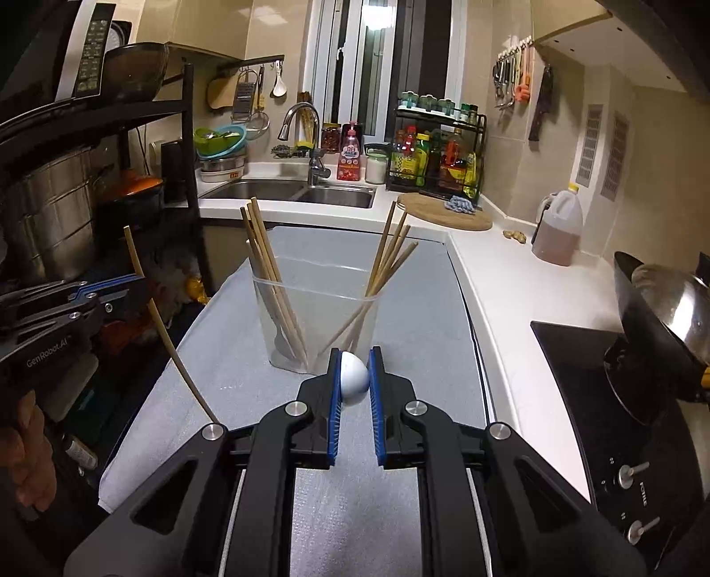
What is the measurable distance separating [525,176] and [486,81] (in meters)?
0.615

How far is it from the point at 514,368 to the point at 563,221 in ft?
1.781

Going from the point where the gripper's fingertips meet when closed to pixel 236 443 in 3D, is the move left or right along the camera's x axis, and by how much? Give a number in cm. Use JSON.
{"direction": "left", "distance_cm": 3.7}

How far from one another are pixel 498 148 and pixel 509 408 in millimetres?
946

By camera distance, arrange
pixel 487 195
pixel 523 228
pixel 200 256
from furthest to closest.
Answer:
1. pixel 487 195
2. pixel 200 256
3. pixel 523 228

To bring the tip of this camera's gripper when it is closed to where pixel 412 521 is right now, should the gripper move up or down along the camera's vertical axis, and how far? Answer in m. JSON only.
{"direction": "down", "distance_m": 0.205}

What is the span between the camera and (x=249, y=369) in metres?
0.361

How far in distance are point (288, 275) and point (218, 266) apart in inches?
28.73

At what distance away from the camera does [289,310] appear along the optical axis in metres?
0.309

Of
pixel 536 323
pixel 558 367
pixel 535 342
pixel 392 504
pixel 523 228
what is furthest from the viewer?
pixel 523 228

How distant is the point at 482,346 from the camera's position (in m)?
0.398

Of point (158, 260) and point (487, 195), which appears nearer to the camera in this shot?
point (158, 260)

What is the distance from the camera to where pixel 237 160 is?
1.104 meters

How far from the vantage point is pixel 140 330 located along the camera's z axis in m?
0.639

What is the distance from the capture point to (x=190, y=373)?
1.097 ft

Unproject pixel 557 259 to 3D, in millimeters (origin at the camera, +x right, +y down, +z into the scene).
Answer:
(603, -91, 644)

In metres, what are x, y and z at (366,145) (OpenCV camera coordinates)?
(0.058, -0.697, 1.181)

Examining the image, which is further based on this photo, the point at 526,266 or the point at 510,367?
the point at 526,266

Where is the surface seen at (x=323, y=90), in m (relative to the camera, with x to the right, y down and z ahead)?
(-0.160, -1.018, 1.109)

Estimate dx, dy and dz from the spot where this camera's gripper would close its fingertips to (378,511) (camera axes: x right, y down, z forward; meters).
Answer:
(0.024, 0.194, 0.084)

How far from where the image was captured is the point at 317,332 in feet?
1.052

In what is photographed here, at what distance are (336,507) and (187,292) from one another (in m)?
0.951

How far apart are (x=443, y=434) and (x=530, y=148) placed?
916 millimetres

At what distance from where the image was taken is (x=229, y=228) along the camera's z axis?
82.2cm

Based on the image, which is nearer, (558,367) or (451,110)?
(558,367)

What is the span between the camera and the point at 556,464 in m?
0.194

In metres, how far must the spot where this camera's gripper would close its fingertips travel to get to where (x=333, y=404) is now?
0.046
